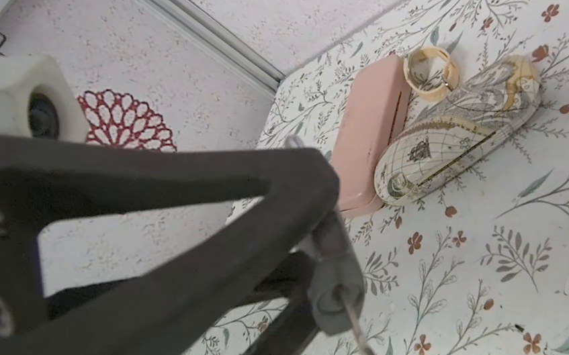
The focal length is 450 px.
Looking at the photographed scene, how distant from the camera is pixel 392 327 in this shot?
334mm

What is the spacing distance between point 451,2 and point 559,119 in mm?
235

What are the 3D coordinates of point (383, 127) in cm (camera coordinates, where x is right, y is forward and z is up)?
(9.6, 42.0, 4.4)

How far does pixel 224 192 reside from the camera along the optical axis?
10.7 centimetres

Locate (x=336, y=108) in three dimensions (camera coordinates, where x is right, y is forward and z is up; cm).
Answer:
(7.0, 58.1, 8.4)

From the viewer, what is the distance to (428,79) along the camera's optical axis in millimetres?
435

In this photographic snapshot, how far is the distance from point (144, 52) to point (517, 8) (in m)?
0.584

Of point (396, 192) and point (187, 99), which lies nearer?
point (396, 192)

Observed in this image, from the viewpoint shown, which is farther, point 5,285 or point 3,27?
point 3,27

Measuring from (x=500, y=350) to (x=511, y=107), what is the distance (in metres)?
0.152

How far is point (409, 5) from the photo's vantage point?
544 mm

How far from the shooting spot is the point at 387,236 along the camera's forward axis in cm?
38.6

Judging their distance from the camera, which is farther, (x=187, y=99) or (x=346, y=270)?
(x=187, y=99)

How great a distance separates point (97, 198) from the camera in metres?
0.105

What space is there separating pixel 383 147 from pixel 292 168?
0.320m

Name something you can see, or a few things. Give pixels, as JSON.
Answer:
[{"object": "key", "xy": [371, 353]}]

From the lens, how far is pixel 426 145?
1.100 feet

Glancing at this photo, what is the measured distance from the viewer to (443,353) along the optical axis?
0.285 metres
